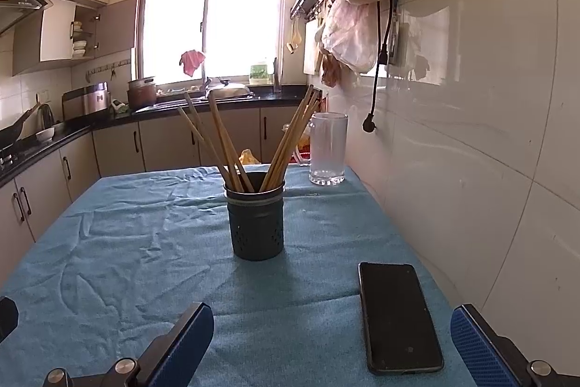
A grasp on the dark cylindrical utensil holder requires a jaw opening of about 7 cm.
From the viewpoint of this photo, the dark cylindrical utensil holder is 36 cm away.
